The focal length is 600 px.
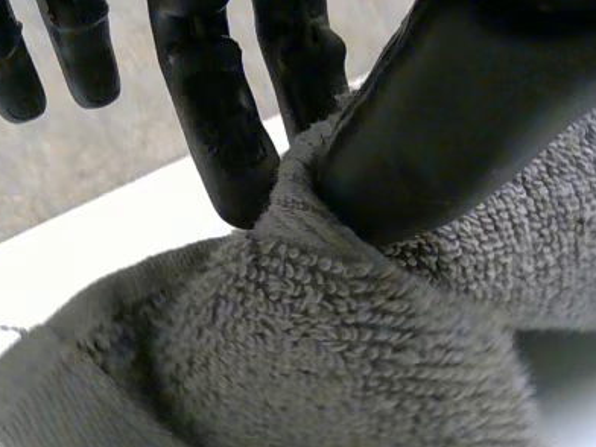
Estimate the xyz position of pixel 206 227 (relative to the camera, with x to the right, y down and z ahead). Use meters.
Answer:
(-0.072, 0.003, 0.464)

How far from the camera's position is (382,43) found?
0.743 m

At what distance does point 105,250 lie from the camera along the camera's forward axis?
0.486 meters

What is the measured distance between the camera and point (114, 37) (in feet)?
2.029

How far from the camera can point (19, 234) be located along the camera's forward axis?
2.034 feet

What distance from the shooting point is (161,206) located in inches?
21.67

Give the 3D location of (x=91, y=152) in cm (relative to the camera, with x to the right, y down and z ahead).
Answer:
(-22.1, -7.5, 63.6)

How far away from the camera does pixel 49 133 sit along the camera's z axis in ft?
2.016

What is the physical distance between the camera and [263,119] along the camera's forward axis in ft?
2.319

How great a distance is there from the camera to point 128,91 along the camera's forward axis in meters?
0.636

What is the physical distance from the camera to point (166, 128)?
66.2 cm

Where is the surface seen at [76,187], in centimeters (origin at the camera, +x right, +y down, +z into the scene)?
(-23.9, -3.8, 63.8)
